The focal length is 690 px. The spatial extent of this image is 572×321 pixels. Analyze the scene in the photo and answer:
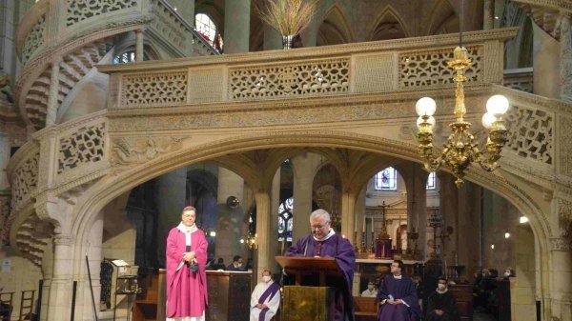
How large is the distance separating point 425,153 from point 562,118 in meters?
2.51

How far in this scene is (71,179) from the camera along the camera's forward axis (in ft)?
39.8

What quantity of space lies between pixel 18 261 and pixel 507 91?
10612mm

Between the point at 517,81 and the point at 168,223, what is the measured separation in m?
9.16

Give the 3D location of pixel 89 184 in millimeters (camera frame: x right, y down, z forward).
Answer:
(-3504, 424, 12359)

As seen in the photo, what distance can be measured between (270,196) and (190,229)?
321 inches

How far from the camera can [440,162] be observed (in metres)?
8.73

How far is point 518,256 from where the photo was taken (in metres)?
11.6

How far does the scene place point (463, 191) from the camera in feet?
71.4

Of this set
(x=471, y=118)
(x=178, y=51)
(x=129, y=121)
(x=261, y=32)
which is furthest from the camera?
(x=261, y=32)

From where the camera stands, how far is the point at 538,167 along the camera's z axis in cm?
973

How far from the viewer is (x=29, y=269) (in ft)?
49.2

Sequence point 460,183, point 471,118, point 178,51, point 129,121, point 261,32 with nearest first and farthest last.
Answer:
1. point 460,183
2. point 471,118
3. point 129,121
4. point 178,51
5. point 261,32

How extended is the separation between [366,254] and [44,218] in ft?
24.6

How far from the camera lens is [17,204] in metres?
12.8

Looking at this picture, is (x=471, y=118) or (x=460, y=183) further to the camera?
(x=471, y=118)

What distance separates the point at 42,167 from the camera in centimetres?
1231

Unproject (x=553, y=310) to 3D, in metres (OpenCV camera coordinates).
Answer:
(3.68, 2.07, 9.55)

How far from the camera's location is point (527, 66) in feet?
55.2

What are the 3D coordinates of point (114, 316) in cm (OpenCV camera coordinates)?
(-301, 275, 1223)

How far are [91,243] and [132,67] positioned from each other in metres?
3.30

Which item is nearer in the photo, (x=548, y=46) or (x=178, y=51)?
(x=548, y=46)

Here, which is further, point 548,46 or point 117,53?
point 117,53
